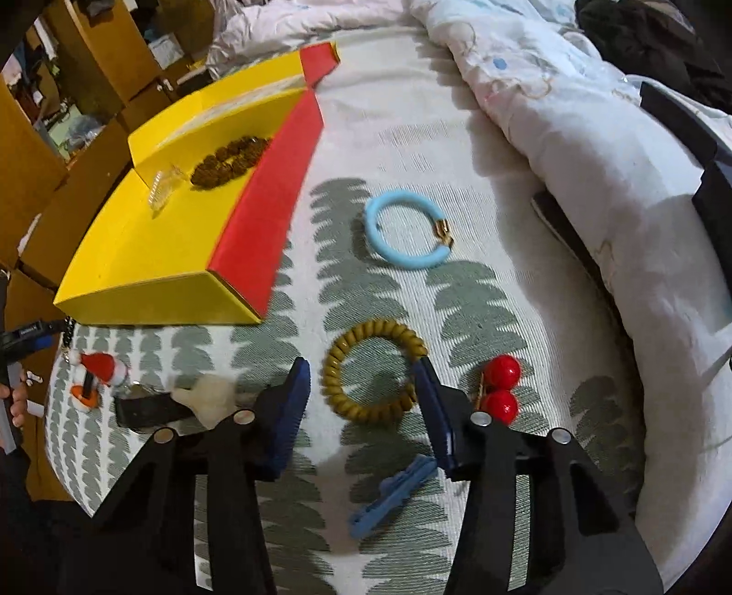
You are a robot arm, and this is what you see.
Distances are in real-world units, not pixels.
Any idea how far pixel x=244, y=98 is from pixel x=333, y=410? Answer: About 439mm
Please report the distance between the lens and pixel x=282, y=218. Answer: About 190mm
Checking: how far is pixel x=544, y=225 from my camera right now? Answer: About 182mm
Find the distance between pixel x=462, y=78 and the camera. Answer: About 280mm
